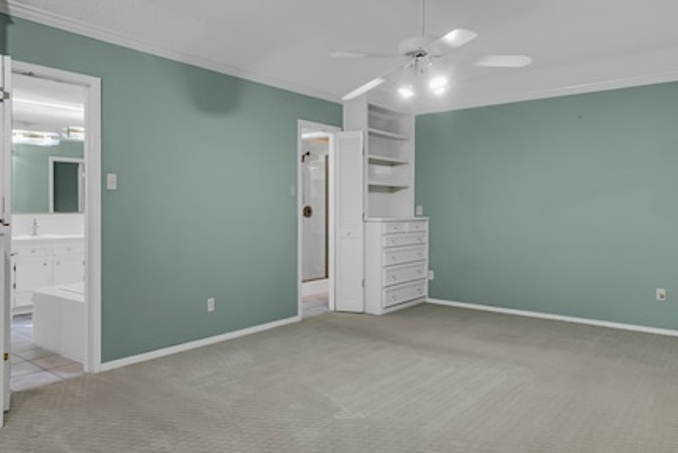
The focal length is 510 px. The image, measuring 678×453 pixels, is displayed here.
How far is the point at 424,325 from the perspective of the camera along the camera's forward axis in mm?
5138

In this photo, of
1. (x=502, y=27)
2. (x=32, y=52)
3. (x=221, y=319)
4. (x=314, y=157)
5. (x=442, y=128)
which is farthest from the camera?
(x=314, y=157)

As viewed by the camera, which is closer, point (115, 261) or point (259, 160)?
point (115, 261)

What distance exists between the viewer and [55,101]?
5.14 metres

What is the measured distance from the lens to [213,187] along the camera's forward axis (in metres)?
4.37

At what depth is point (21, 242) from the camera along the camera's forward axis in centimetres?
534

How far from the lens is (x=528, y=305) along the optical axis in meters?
5.65

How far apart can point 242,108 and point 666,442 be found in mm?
3869

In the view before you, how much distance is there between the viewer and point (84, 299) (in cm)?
369

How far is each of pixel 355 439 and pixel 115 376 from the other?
187 cm

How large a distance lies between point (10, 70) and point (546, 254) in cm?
502

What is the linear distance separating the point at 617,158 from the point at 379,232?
2.48 metres

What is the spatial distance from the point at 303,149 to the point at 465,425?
19.2ft

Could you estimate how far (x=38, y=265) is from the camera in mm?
5484

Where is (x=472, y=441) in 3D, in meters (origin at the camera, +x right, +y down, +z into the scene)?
(0.67, 1.08, 2.62)

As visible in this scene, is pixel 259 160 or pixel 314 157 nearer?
pixel 259 160

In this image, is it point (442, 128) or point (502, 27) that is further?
point (442, 128)

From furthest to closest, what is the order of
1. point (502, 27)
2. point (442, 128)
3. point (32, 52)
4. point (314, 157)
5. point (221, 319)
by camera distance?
point (314, 157), point (442, 128), point (221, 319), point (502, 27), point (32, 52)

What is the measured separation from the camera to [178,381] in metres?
3.45

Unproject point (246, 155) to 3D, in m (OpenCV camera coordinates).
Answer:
(-0.85, -0.66, 4.66)

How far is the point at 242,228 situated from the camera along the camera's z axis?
464 centimetres

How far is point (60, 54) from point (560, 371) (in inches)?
162

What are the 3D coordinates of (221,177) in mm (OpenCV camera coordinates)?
(-1029, -431, 4430)
